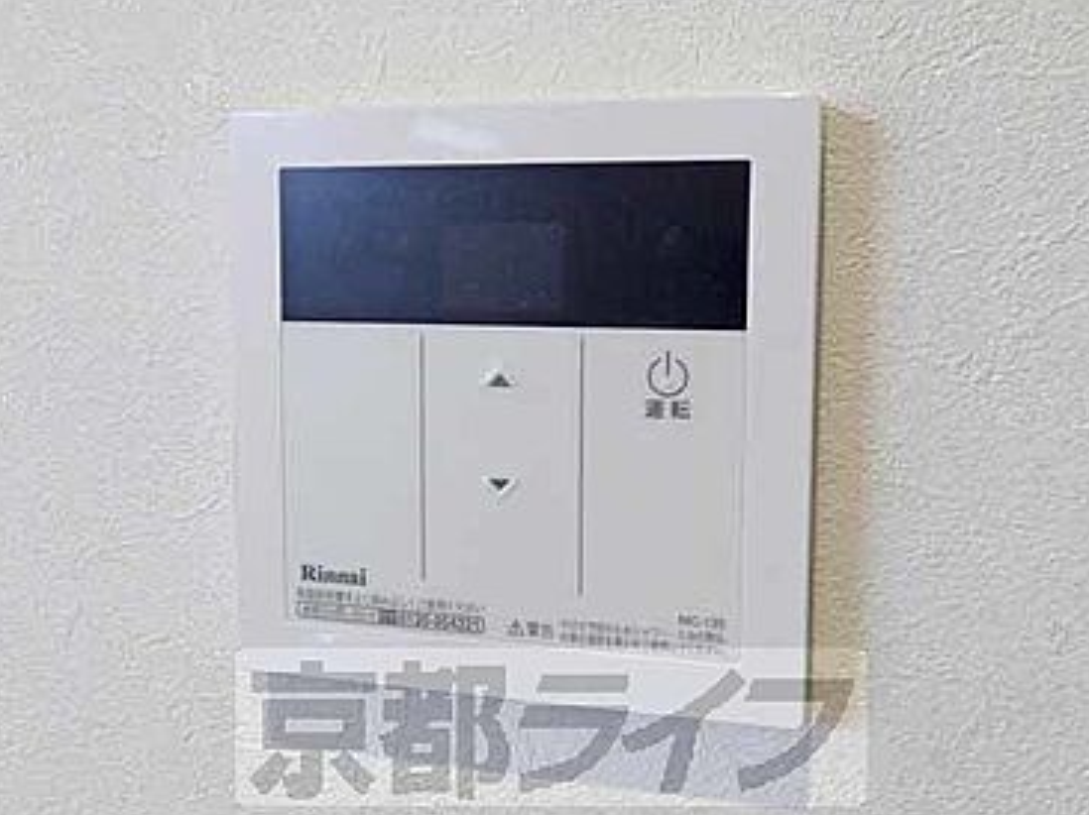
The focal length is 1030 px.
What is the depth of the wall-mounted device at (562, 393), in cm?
21.6
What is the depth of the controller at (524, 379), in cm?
21.6
